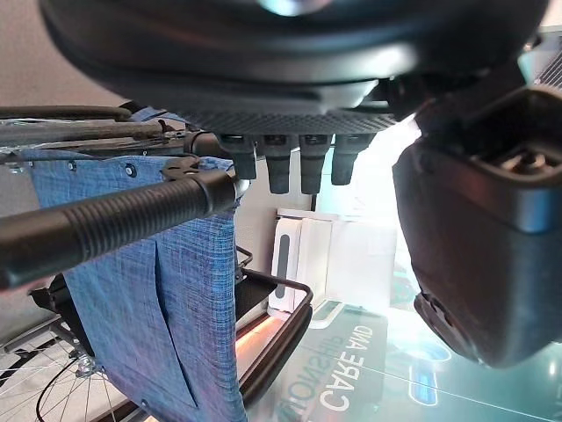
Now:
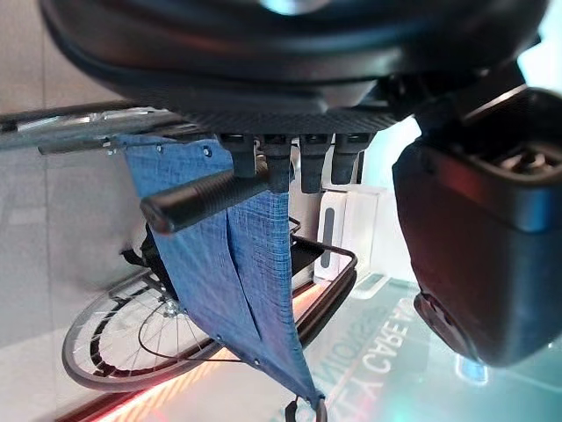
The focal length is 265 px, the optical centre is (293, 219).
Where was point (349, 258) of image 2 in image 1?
[304, 293]
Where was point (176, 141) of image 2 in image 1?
[91, 156]
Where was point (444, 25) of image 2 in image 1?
on the gripper
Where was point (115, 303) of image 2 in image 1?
[17, 358]
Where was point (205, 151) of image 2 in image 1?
[128, 170]
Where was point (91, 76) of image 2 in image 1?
on the gripper
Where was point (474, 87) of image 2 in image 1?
on the gripper
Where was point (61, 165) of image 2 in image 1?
out of view
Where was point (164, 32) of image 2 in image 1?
on the gripper
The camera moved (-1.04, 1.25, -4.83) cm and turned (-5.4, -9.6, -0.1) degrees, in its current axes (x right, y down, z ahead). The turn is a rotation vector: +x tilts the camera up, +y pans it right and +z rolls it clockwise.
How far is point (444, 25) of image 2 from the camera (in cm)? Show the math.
In image 1: it moves with the camera, so can't triangulate
Depth by eye ≈ 4.2 cm
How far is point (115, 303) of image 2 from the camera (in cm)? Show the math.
In image 1: (17, 358)
Lens distortion: too large to triangulate
Depth by eye ≈ 81.8 cm
